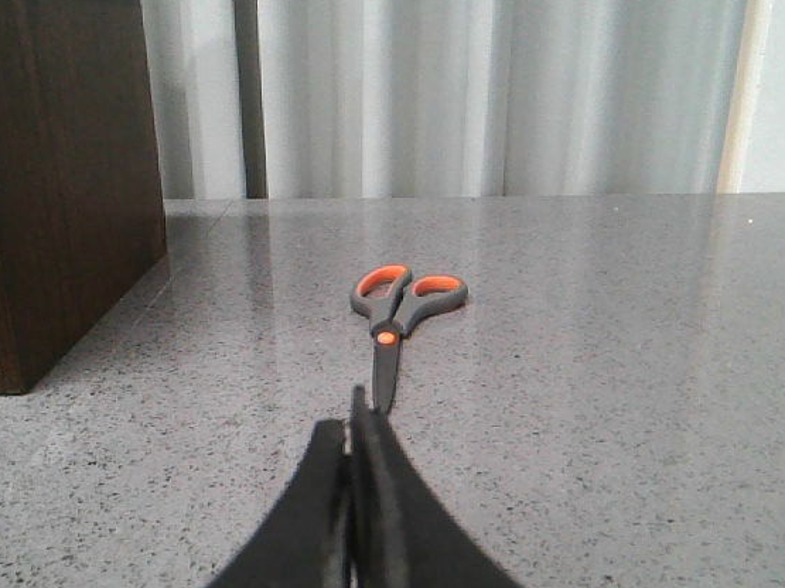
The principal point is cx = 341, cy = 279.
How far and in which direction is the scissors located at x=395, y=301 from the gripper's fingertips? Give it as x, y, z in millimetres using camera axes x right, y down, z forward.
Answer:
(32, -17, 345)
